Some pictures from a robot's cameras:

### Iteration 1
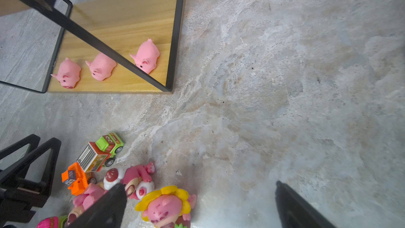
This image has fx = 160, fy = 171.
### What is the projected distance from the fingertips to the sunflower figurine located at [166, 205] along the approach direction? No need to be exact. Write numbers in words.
thirty-six millimetres


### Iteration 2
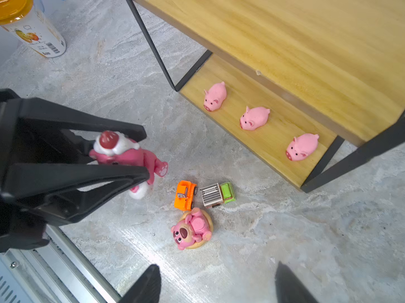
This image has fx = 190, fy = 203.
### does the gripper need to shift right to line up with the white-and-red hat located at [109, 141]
no

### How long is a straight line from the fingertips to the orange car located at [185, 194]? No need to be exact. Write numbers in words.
two hundred four millimetres

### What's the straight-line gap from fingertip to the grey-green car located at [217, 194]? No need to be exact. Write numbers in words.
one hundred eighty-four millimetres

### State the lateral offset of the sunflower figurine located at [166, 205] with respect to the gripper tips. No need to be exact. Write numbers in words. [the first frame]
thirty-three millimetres to the left

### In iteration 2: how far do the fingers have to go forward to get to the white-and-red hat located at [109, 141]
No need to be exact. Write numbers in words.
seventy millimetres

